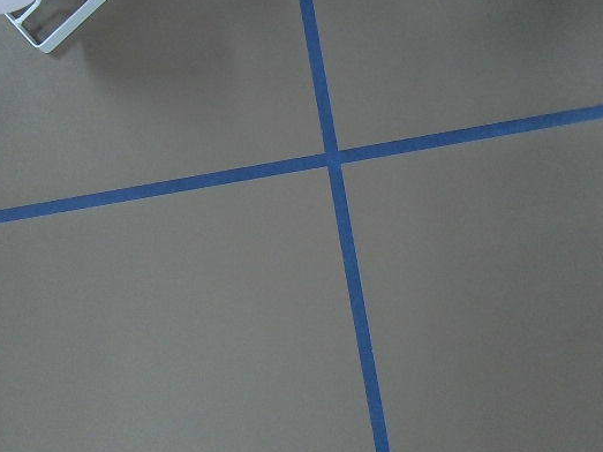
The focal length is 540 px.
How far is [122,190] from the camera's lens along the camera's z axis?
1.317 ft

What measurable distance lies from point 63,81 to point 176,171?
11.3 centimetres

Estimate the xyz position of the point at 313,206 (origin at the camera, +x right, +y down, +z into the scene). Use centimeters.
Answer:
(0.8, -1.4, 39.7)

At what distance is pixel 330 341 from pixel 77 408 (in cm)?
19.8

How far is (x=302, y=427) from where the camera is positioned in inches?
15.66

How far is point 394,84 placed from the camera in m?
0.393

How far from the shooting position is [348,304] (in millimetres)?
396

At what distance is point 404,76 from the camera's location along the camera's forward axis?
1.290 ft

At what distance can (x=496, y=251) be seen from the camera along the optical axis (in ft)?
1.285

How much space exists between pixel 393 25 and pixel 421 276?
18.4 centimetres

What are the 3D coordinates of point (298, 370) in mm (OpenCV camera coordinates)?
(-3, 106, 398)

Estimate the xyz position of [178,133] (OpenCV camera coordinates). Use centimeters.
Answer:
(-9.3, -7.0, 40.0)

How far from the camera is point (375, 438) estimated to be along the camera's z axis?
0.396 meters

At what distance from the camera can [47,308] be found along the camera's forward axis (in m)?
0.405

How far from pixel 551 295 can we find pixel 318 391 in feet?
0.591

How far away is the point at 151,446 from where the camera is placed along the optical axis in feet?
1.320

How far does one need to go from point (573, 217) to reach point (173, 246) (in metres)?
0.291

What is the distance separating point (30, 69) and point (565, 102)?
40.0 centimetres
